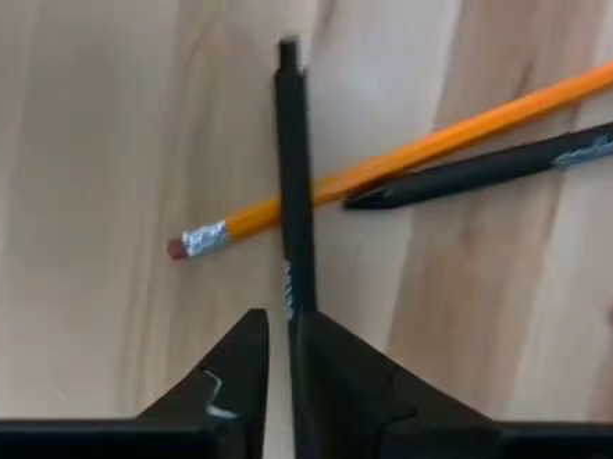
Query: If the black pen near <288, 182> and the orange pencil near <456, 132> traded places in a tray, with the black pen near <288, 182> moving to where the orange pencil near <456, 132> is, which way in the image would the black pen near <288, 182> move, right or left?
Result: Right
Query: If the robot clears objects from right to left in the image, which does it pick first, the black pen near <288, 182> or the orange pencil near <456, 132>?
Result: The orange pencil
